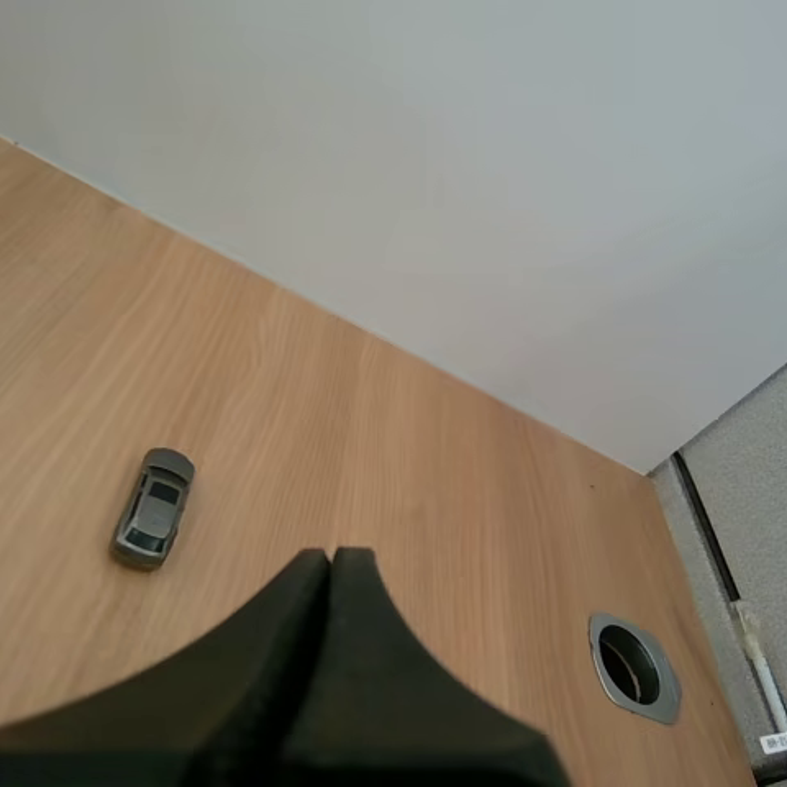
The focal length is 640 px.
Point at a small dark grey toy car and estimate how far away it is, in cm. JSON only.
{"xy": [146, 532], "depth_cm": 28.9}
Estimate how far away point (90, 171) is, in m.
0.456
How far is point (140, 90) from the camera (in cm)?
41.9
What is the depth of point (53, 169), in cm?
45.0
